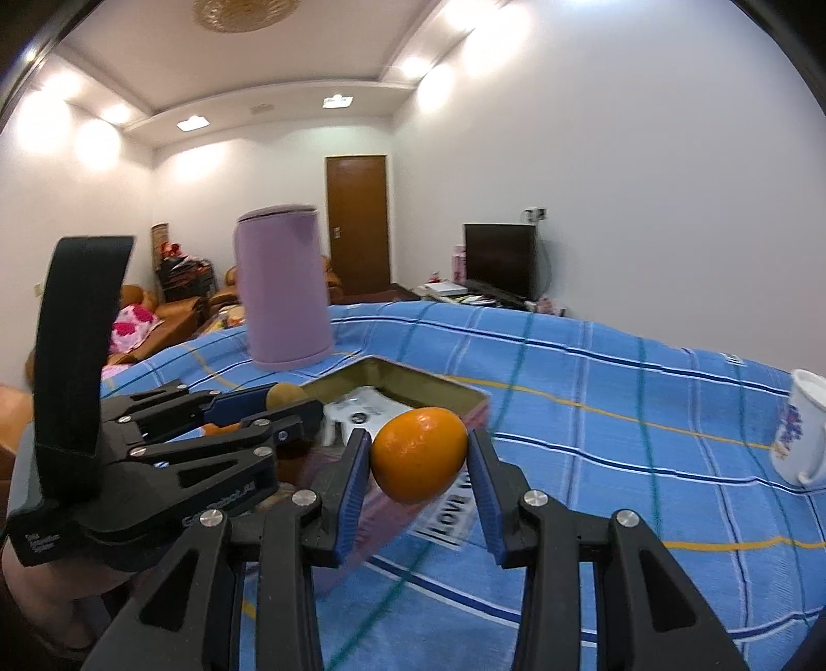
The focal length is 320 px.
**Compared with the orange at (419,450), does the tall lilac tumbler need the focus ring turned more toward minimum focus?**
No

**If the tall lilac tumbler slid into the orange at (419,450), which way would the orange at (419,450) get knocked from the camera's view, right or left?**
Right

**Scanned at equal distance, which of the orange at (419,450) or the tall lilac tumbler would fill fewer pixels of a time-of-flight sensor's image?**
The orange

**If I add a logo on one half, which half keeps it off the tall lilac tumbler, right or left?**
Right

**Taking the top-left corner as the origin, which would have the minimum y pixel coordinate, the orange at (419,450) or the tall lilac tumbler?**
The tall lilac tumbler

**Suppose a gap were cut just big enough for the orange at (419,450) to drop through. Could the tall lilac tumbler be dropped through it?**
No

